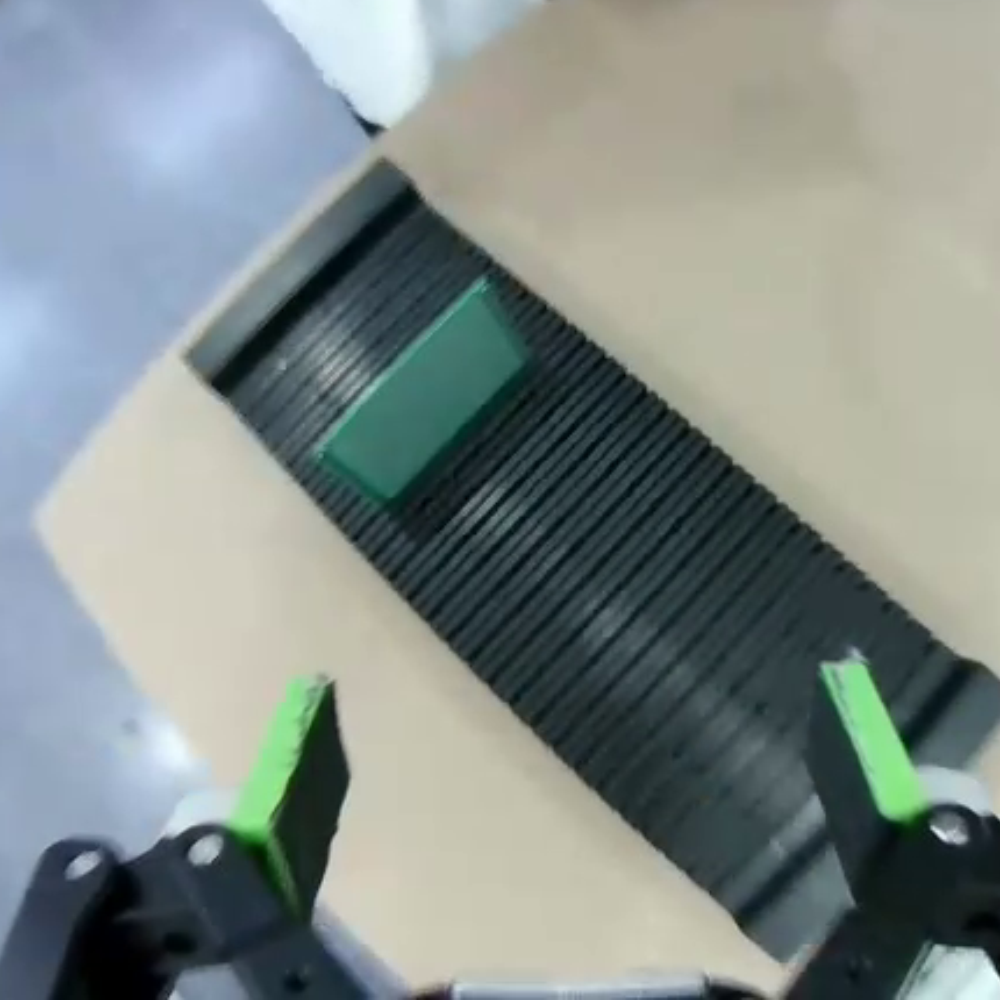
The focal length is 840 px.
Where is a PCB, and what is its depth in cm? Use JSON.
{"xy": [424, 387], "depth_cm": 42.9}
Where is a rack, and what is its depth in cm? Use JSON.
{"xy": [608, 584], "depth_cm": 43.2}
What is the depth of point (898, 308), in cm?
48.7
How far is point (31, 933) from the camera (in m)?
0.073
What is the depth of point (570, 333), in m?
0.480
